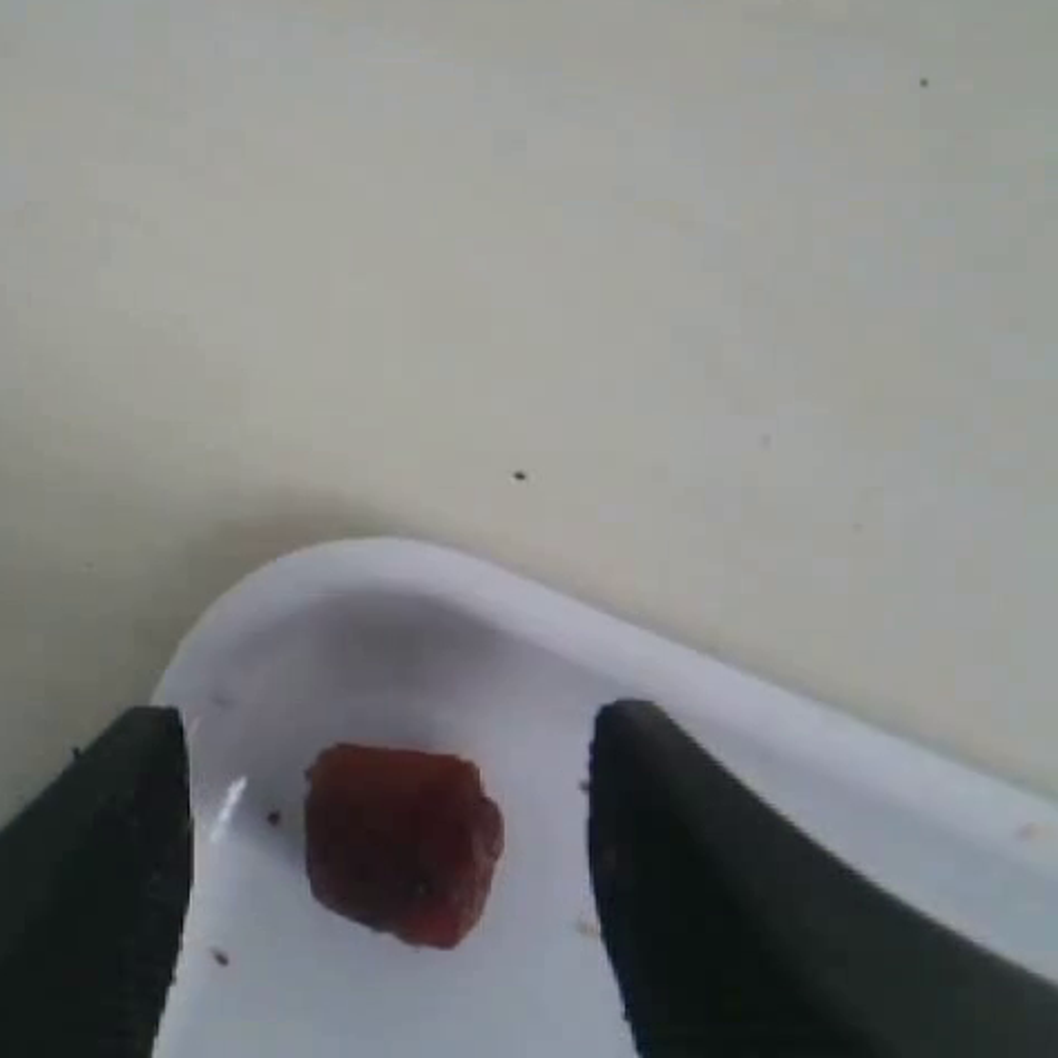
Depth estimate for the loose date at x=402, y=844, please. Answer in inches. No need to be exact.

5 in

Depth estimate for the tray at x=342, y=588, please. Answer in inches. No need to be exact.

6 in

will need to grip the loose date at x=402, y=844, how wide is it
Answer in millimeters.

24 mm

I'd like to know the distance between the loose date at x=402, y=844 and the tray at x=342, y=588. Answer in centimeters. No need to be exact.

4 cm

